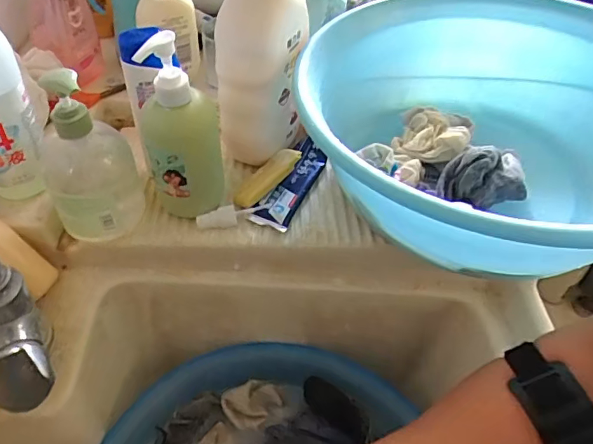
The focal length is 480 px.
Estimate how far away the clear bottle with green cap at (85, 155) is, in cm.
43.9
